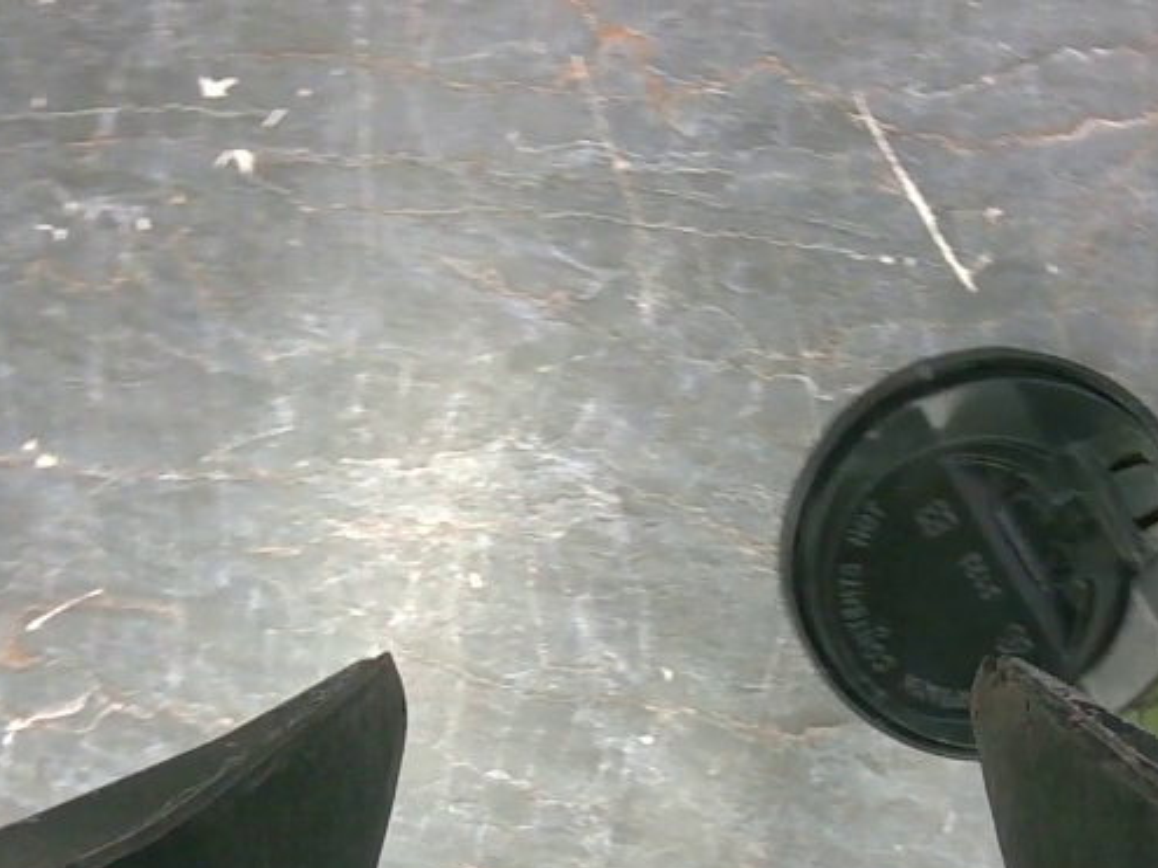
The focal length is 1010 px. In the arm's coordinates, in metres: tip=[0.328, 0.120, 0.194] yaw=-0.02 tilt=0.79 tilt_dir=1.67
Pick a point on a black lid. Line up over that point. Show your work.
Black lid: at (995, 527)
Going straight down, the gripper lands at: (757, 556)
Error right in the picture ≈ 0.056 m
Error up in the picture ≈ 0.018 m
Picture right, in the arm's axes = (cos(yaw), sin(yaw)) = (cos(-0.02), sin(-0.02)) = (1.000, -0.020)
Picture up, in the arm's axes = (-sin(yaw), cos(yaw)) = (0.020, 1.000)
Move = error right · picture right + error up · picture up = 0.056 · (1.000, -0.020) + 0.018 · (0.020, 1.000) = (0.056, 0.017) m
Target = tip + move = (0.328, 0.120) + (0.056, 0.017) = (0.384, 0.137) m
Distance to move = √(0.056² + 0.017²) = 0.059 m
Lined up already (within 0.02 m)? 0.059 ≥ 0.02, so no
